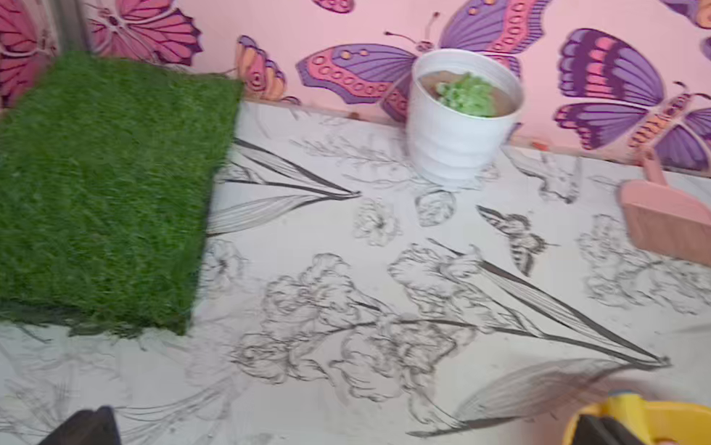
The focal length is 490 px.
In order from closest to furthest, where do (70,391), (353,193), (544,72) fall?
(70,391) < (353,193) < (544,72)

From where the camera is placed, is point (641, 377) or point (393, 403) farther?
point (641, 377)

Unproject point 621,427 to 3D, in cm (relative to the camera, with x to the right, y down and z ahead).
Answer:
(4.8, 3.4, 9.3)

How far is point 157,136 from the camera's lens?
1.756 feet

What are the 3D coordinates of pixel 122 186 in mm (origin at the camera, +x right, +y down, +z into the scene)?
(-233, -36, 482)

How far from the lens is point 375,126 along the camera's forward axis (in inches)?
25.77

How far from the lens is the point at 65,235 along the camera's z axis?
1.460 ft

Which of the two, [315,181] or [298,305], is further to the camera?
[315,181]

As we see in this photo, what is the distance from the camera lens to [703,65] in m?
0.60

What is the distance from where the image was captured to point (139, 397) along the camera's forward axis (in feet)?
1.32

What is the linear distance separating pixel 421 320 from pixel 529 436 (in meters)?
0.12

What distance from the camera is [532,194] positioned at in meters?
0.61

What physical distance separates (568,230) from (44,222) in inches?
21.77

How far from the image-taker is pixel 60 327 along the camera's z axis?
42.4cm

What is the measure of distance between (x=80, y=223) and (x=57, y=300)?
73 mm

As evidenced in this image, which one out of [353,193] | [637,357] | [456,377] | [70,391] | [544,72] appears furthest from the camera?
[544,72]

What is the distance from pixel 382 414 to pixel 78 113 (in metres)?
0.44

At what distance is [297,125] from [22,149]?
30.6 cm

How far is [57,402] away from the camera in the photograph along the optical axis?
1.280 feet

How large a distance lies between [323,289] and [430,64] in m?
0.28

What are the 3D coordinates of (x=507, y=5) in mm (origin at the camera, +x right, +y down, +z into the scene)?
(181, -245, 564)

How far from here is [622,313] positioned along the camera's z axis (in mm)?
521
